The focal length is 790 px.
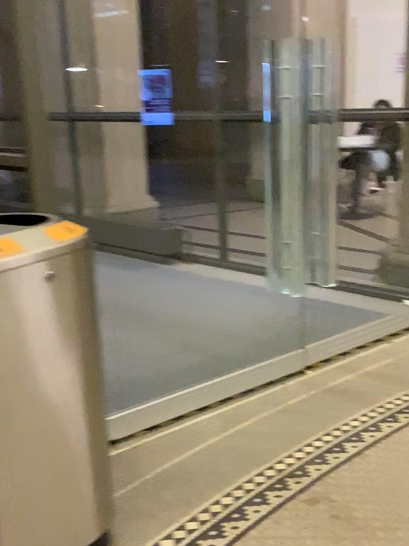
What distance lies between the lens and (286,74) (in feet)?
12.2

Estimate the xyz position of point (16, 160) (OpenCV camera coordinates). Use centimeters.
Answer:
(-63, -38, 267)

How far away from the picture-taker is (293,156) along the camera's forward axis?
12.4 ft

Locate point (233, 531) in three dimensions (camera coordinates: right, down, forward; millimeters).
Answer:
(93, 810, 2457)

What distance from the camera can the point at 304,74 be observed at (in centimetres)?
374

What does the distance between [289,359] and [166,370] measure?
60 cm

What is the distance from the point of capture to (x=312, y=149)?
3798 millimetres

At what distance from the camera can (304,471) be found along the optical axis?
2830 mm

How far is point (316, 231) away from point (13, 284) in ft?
7.30

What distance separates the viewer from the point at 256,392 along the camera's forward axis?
11.7ft

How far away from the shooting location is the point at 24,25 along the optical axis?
262 centimetres

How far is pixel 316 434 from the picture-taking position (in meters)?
3.13

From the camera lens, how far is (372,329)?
14.2 feet

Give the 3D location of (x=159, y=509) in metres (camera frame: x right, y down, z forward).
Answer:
(-0.15, 0.78, 2.60)
